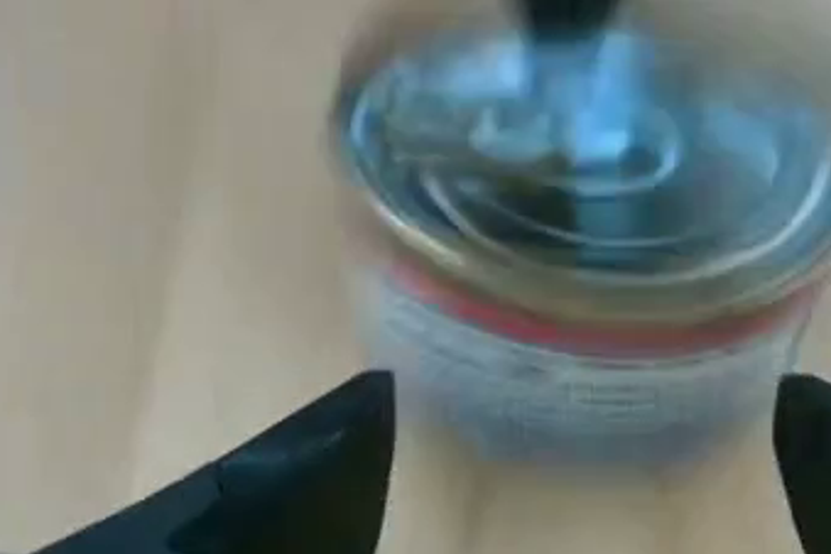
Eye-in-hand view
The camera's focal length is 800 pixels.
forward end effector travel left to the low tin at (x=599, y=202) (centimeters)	3.5
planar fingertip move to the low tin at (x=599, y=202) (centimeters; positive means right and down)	+0.6, -2.2
